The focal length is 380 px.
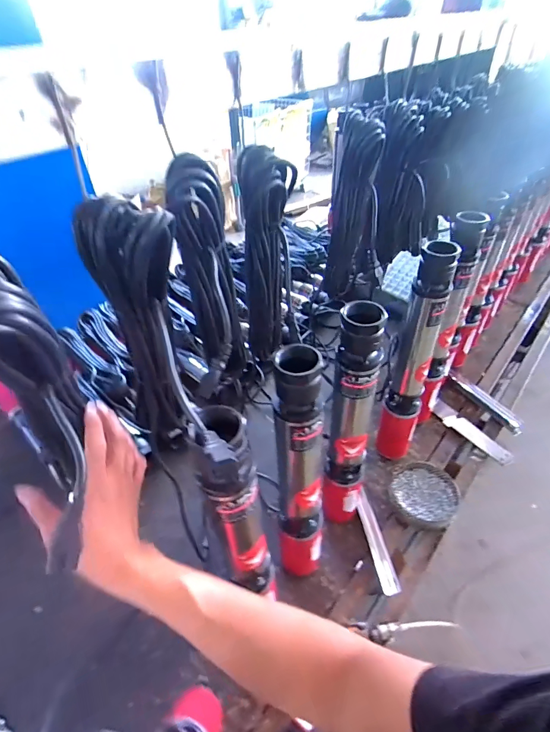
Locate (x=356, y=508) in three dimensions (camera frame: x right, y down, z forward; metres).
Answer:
(0.178, 0.314, 0.836)

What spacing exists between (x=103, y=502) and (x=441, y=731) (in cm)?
33.0

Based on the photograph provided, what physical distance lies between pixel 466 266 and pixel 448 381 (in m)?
0.532

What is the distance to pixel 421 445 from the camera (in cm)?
100.1

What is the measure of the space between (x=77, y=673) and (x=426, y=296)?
2.918 ft

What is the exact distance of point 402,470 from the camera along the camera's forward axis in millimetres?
890

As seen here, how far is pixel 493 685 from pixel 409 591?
0.552 m

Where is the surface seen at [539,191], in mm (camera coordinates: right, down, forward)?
(619, -409, 890)

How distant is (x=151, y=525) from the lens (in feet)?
2.802

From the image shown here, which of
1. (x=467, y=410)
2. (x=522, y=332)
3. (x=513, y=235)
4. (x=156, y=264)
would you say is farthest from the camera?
(x=522, y=332)

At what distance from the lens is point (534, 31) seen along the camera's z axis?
100.1cm

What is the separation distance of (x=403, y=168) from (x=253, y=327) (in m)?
0.437

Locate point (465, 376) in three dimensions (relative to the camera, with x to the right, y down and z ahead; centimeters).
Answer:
(60.9, 3.3, 121.8)

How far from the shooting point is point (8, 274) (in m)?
0.299

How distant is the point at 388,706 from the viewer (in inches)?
12.01

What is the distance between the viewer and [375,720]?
0.310 meters

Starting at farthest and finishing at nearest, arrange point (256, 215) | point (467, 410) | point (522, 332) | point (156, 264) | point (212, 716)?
1. point (522, 332)
2. point (467, 410)
3. point (212, 716)
4. point (256, 215)
5. point (156, 264)

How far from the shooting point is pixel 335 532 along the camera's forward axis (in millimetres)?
833

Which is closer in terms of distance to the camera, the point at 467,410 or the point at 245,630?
the point at 245,630

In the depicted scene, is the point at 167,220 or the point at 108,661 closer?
the point at 167,220

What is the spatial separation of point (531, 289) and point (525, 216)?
0.767 meters

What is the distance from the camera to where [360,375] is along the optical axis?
52.4 centimetres

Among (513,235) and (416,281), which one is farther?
(513,235)
